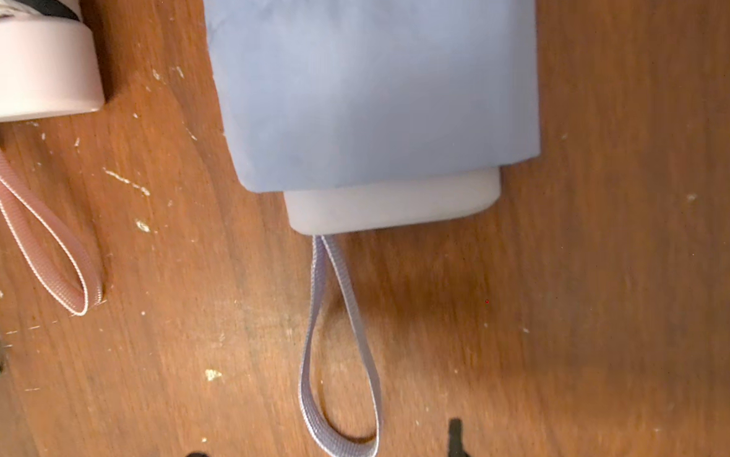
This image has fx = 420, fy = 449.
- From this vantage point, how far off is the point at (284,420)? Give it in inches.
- About 5.6 inches.
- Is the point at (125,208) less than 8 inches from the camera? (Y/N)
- Y
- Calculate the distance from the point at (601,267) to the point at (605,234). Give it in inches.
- Approximately 0.3 inches.
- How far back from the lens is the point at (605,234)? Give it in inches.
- The camera is 4.5 inches from the point at (605,234).
